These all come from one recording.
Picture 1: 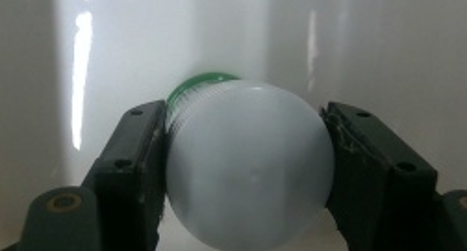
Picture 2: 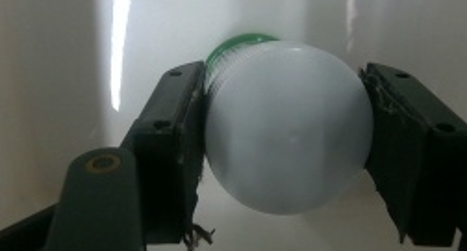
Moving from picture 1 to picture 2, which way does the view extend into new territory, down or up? down
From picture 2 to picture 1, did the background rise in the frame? no
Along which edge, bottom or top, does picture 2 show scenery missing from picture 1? bottom
